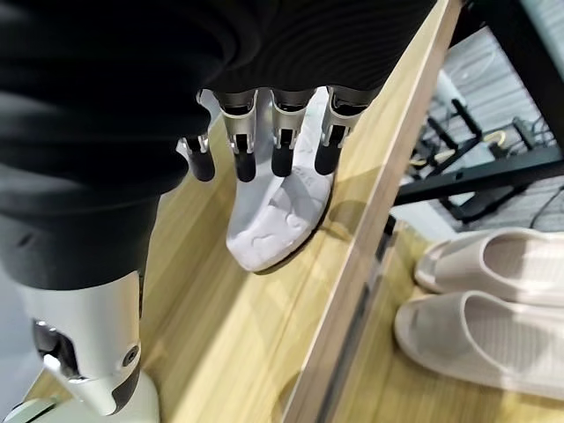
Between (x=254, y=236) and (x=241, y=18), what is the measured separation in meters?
0.16

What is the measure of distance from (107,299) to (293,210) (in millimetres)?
142

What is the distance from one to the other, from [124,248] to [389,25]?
0.08m

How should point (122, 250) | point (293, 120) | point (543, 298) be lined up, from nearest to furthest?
point (122, 250)
point (293, 120)
point (543, 298)

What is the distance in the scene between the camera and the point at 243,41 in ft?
0.19

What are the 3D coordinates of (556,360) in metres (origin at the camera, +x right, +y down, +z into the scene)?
(0.271, 0.127, 0.255)

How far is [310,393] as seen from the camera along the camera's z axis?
12.9 cm

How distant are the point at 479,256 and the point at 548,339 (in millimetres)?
99

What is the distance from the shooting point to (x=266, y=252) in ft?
0.66

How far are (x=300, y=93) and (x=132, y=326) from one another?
0.10 metres

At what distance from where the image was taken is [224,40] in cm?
5.4

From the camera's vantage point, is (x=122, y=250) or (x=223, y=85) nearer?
(x=122, y=250)

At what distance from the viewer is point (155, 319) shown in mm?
324

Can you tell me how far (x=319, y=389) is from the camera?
131 millimetres

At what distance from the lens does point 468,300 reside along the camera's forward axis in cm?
31.4

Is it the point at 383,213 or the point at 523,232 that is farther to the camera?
the point at 523,232

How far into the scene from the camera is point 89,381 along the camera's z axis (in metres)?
0.07

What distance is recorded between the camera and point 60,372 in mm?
69

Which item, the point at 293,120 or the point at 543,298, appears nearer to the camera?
the point at 293,120

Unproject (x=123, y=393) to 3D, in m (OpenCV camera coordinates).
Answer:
(-0.043, 0.050, 0.084)

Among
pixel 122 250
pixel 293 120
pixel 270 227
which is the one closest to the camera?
pixel 122 250

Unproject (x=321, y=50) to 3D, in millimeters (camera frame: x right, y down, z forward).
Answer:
(13, -44, 71)
